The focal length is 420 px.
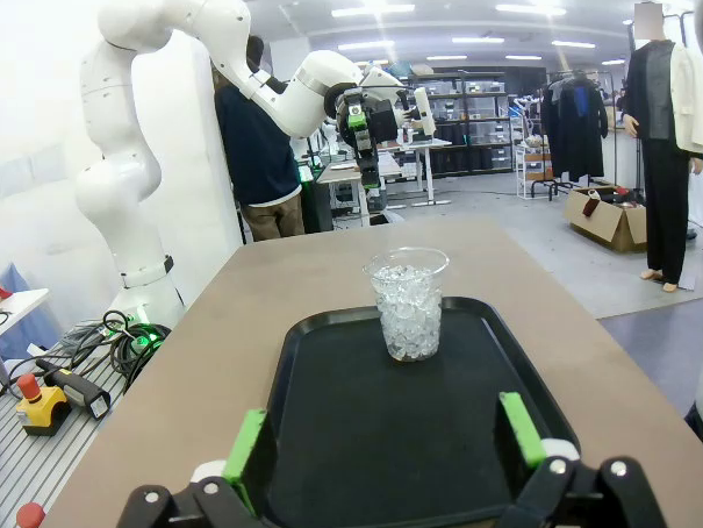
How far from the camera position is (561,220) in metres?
3.550

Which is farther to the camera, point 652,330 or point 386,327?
point 652,330

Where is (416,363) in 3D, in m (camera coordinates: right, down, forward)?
(0.068, 0.103, 0.429)

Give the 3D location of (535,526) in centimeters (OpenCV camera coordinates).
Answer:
(4.0, 5.5, 7.2)

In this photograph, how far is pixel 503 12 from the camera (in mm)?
4715

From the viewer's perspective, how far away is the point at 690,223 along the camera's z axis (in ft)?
9.614

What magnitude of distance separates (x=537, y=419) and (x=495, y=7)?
572.7 centimetres

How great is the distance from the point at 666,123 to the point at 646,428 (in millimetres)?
2147

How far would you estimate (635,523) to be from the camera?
0.220 feet

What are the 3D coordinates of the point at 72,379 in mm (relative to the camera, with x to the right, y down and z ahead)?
(-505, 206, 633)

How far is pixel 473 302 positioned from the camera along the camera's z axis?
50.3 cm

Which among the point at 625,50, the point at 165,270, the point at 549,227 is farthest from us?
the point at 625,50

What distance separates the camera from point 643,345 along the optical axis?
5.499 ft

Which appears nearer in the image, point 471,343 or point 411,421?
point 411,421

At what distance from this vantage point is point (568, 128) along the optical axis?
365.9 centimetres

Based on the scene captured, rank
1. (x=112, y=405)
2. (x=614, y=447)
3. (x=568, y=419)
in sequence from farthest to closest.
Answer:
(x=112, y=405) → (x=568, y=419) → (x=614, y=447)

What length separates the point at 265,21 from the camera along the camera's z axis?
15.079 feet

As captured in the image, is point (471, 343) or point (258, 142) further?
point (258, 142)

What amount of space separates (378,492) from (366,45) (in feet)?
19.752

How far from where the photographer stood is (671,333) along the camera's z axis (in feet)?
5.553

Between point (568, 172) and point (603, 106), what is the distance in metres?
0.785

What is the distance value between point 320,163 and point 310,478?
346.7 cm

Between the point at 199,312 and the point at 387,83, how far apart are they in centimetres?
48.2
